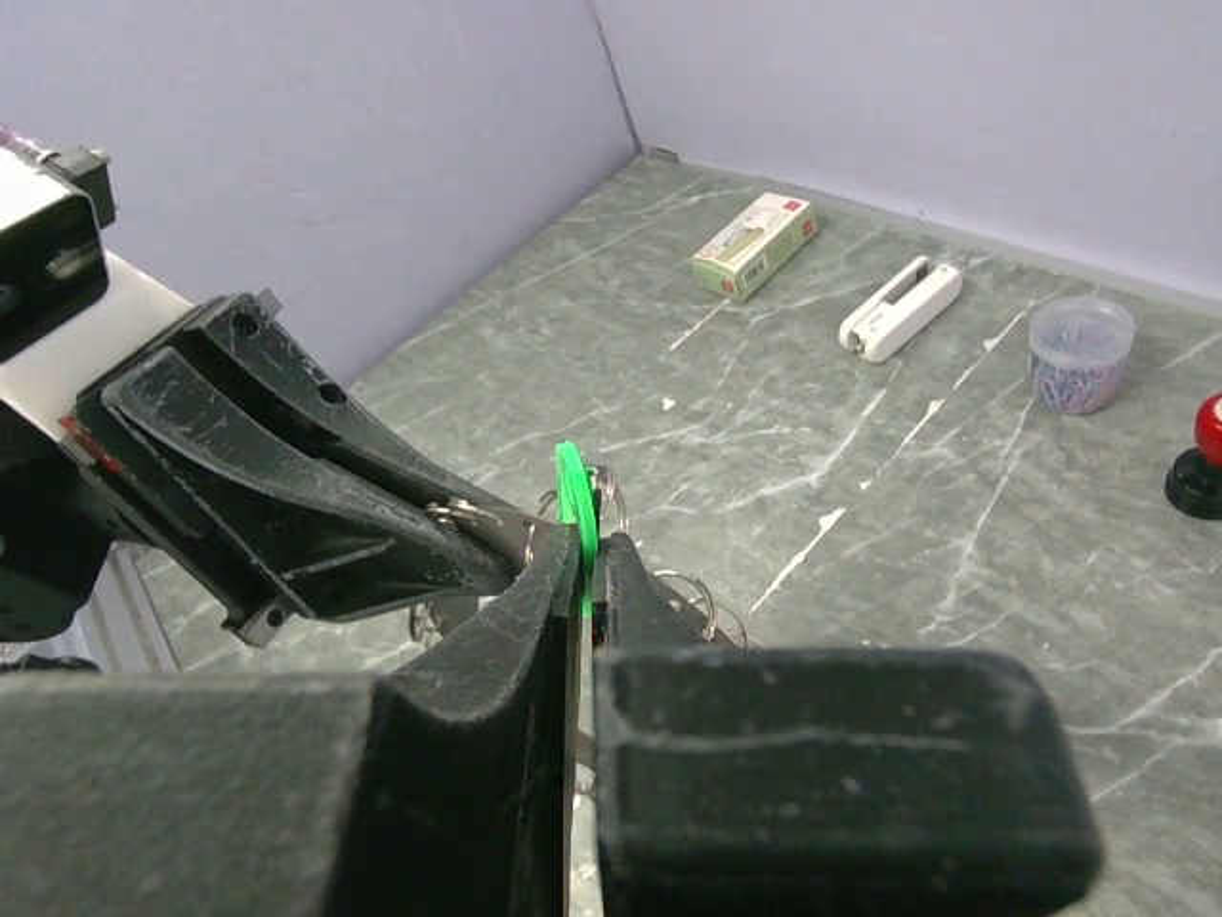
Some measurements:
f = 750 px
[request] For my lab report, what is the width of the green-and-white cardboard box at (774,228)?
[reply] The span of the green-and-white cardboard box at (774,228) from edge to edge is 6.1cm.
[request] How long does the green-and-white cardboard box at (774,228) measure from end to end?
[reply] The true length of the green-and-white cardboard box at (774,228), not its pixel size, is 11.8cm.
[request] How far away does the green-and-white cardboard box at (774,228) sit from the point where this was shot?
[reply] The distance between the camera and the green-and-white cardboard box at (774,228) comes out to 67.5cm.
